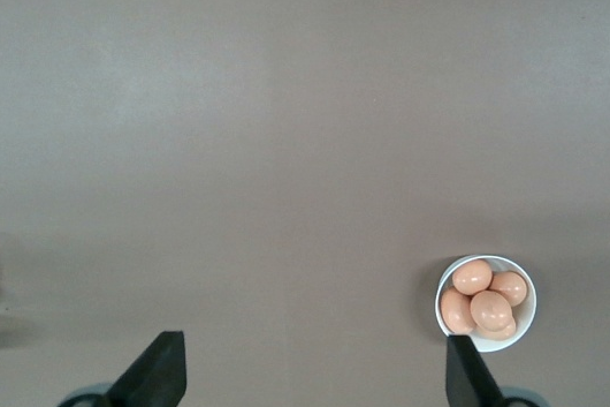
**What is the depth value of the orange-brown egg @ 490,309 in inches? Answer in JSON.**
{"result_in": 19.6}

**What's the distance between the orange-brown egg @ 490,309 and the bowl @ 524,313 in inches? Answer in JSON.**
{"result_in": 2.0}

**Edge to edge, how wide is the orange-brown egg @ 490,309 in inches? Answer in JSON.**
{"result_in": 1.9}

